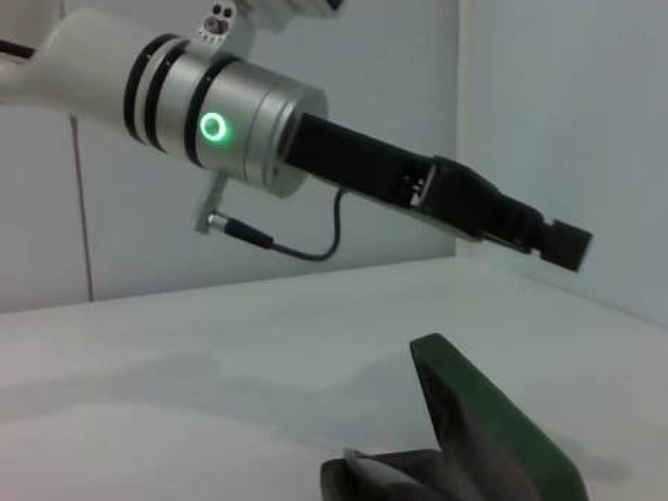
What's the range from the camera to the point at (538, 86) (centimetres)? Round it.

about 78 centimetres

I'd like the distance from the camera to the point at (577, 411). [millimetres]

about 539 millimetres

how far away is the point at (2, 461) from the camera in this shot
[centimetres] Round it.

about 49 centimetres

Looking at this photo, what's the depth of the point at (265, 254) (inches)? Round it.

about 34 inches

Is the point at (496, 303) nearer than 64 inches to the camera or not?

yep

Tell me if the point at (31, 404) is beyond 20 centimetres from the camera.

yep

